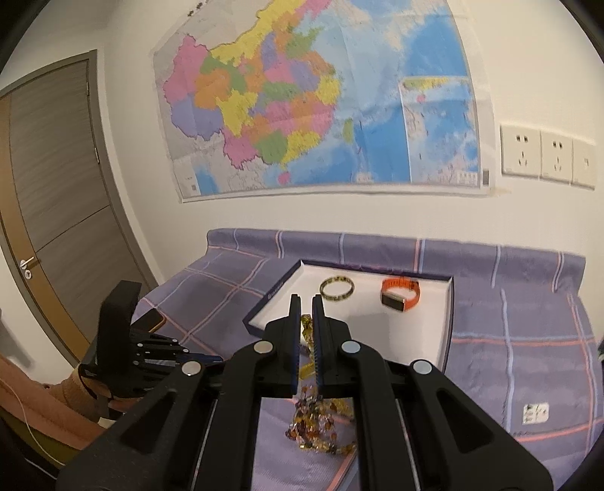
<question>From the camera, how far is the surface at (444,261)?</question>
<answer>About 15.3 inches</answer>
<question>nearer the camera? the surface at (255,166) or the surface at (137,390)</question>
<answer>The surface at (137,390)</answer>
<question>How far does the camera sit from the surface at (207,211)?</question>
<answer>About 29.4 inches</answer>
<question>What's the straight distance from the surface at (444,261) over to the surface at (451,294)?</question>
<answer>About 4.1 inches</answer>
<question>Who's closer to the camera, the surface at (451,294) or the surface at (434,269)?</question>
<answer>The surface at (451,294)</answer>
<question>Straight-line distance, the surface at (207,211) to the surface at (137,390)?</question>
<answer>About 26.5 inches</answer>
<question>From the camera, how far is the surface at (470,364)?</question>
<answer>About 8.2 inches</answer>
